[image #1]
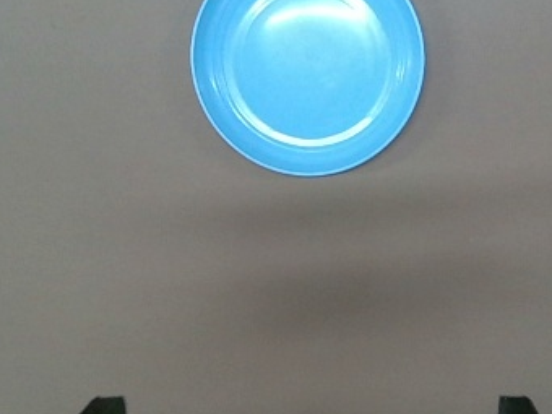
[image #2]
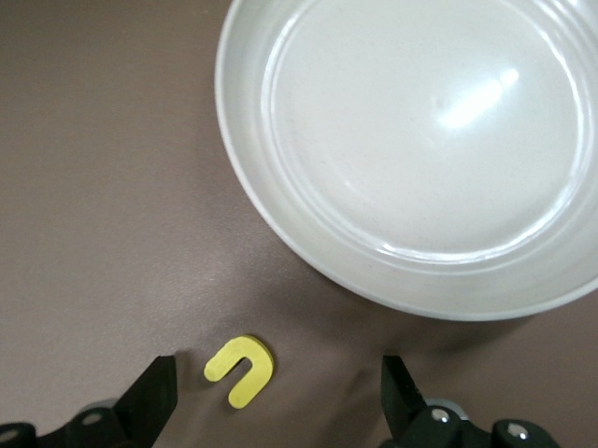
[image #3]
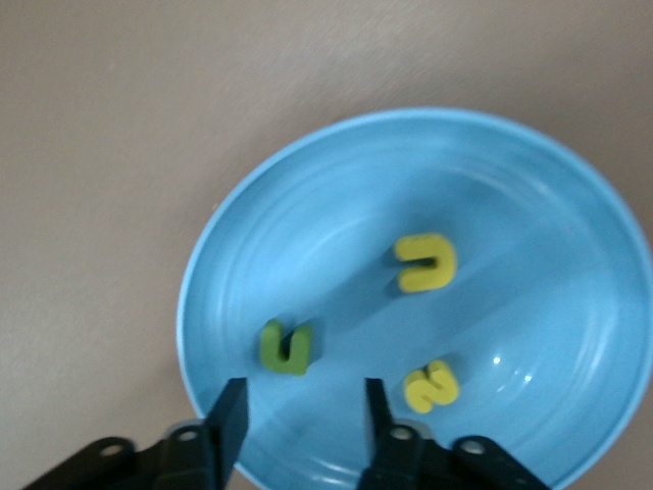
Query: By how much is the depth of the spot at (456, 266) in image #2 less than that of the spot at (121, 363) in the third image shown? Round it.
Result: 4 cm
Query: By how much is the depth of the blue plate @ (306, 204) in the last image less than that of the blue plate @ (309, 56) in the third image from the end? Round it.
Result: 37 cm
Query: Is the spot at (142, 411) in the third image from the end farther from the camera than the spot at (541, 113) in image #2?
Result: yes
